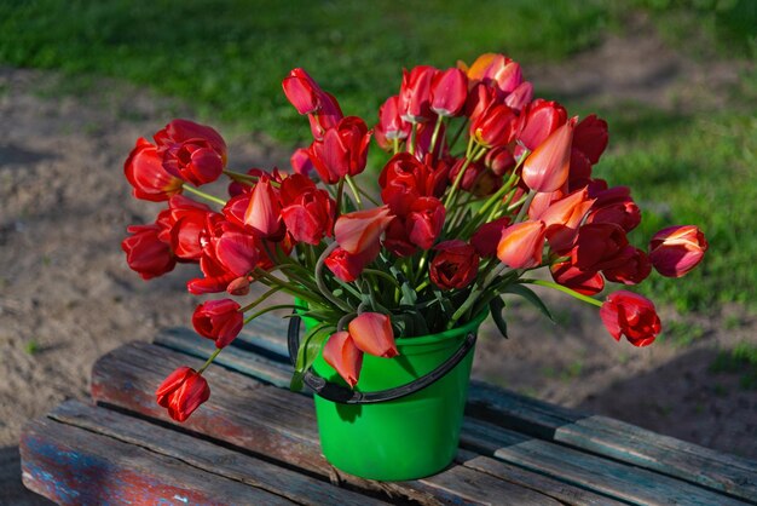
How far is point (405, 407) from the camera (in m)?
2.517
